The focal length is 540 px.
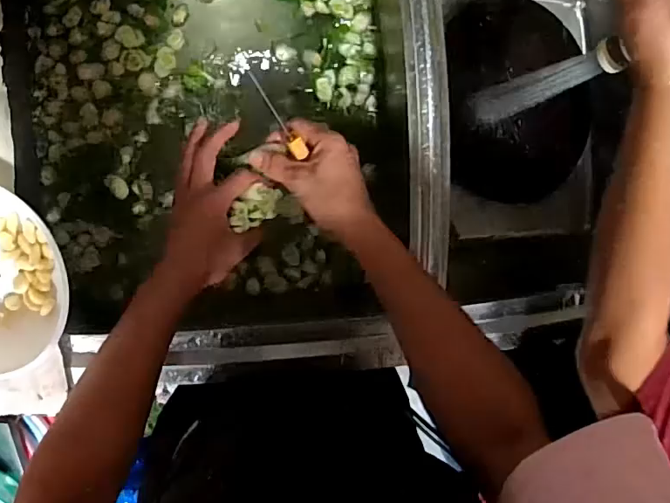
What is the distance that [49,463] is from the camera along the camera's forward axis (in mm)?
343

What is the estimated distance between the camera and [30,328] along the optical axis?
0.52 m

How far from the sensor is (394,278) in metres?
0.47

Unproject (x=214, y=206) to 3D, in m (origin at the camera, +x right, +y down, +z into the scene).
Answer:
(-0.115, -0.044, 0.507)

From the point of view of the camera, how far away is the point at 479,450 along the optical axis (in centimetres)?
43.2

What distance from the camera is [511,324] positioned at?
69.5 centimetres

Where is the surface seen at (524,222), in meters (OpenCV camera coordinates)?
(0.351, -0.046, 0.937)

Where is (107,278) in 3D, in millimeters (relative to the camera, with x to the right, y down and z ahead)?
(-304, 39, 677)

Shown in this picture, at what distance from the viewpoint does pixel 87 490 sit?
352 millimetres

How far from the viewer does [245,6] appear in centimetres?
73.7

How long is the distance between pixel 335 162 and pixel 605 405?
34.0cm

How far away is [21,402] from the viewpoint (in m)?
0.55

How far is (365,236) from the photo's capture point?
0.49 m
